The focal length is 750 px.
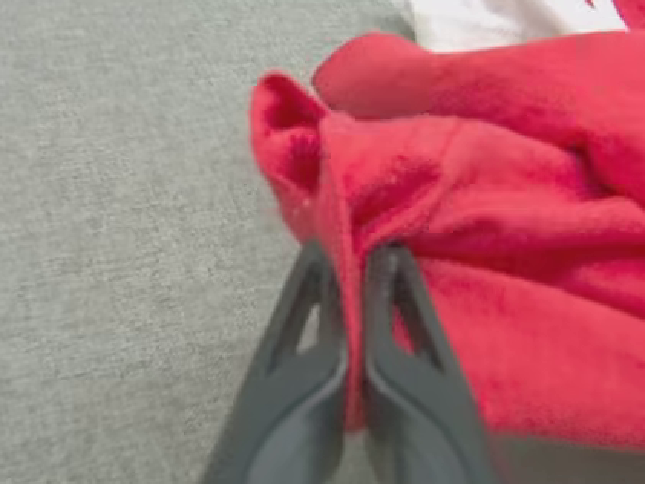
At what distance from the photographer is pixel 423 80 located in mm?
161

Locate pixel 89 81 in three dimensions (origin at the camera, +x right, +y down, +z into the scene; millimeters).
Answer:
(-73, -51, 235)

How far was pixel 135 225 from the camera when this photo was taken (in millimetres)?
194

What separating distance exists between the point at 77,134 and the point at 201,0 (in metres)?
0.097

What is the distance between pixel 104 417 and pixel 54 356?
0.064ft

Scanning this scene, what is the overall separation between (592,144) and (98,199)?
0.126 metres

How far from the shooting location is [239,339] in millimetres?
175

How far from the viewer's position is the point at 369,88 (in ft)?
0.551

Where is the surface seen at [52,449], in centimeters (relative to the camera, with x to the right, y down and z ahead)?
(-5.4, 4.2, 15.1)

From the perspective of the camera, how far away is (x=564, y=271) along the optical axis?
125mm

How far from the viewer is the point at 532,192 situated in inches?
5.03

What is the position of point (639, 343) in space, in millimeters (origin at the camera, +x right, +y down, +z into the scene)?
(49, 16, 115)

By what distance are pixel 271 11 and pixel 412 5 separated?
0.054m

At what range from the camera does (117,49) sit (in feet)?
0.822

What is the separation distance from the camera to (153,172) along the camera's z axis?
210 millimetres

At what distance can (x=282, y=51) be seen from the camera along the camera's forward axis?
265 mm
